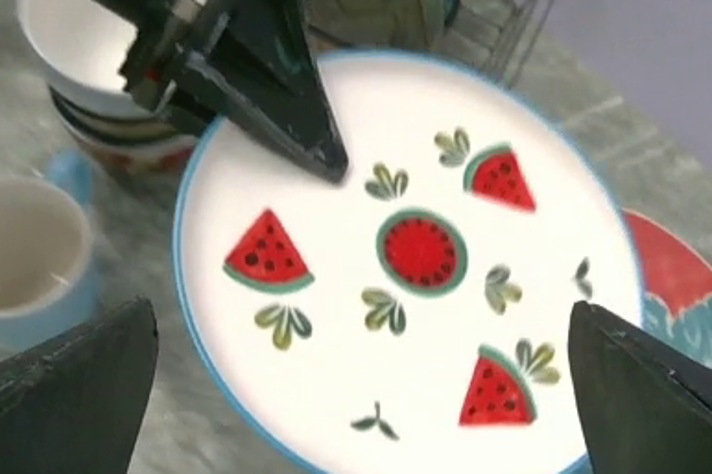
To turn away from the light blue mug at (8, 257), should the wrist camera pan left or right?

right

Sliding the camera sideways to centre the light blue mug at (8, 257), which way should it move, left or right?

left

